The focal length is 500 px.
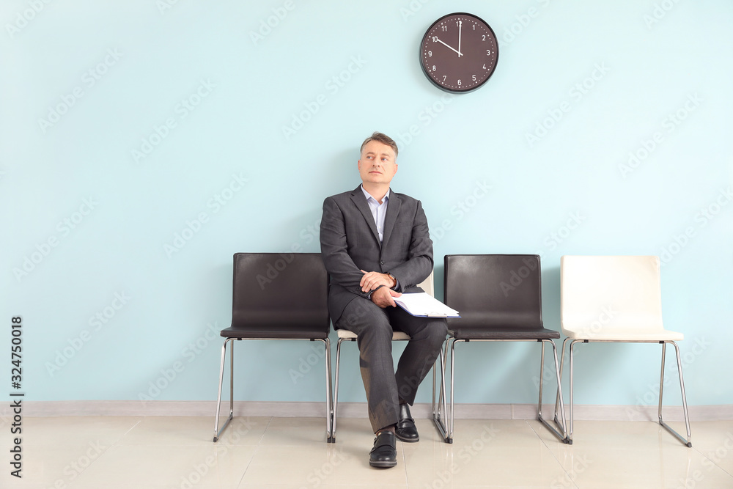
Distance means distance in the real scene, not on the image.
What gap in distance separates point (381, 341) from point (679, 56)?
226cm

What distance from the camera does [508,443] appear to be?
232 cm

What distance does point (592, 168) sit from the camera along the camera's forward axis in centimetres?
273

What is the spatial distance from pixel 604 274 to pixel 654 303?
0.29 m

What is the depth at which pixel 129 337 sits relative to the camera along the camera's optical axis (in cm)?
273

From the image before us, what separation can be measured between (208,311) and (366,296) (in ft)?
3.17

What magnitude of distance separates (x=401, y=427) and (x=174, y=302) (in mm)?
1396

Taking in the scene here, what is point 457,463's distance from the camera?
6.79ft

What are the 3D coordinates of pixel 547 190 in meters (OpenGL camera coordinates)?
(1.00, 0.29, -2.73)

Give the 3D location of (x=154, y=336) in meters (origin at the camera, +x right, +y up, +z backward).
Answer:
(-1.17, -0.51, -2.73)

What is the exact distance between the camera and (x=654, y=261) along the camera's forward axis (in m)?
2.61

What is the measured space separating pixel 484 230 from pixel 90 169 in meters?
2.19

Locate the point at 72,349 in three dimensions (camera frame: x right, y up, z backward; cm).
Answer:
(-161, -57, -271)

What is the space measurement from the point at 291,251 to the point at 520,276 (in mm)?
1252

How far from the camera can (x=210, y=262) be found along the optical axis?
2730 mm

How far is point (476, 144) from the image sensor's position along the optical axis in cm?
273

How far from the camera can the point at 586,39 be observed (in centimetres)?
271

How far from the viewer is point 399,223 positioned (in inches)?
98.6
